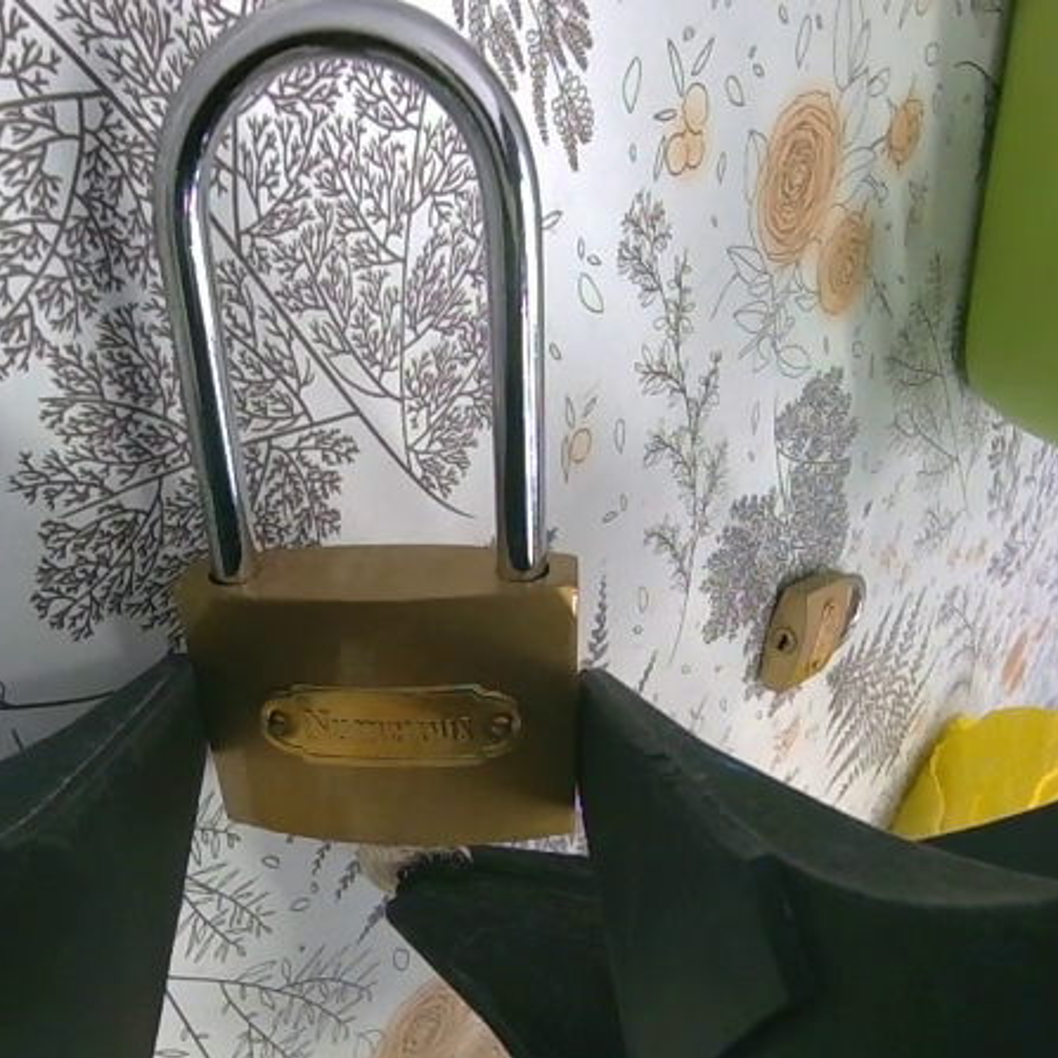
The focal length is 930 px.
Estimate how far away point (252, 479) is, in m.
0.15
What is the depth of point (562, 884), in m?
0.16
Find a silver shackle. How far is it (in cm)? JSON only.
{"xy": [386, 34], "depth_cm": 10.7}
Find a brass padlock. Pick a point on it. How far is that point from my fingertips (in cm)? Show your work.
Where the fingertips would meet: at (389, 689), depth ~ 14.9 cm
Brass padlock: at (394, 687), depth ~ 13.2 cm
Forward = object depth - fingertip depth = 13.2 - 14.9 = -1.7 cm
Right of the fingertips ~ 0.1 cm
Down from the fingertips ~ -0.2 cm
Total distance = sqrt(forward**2 + right**2 + down**2) = sqrt((-1.7)**2 + 0.1**2 + (-0.2)**2) = 1.7 cm
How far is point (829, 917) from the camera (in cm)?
6.2
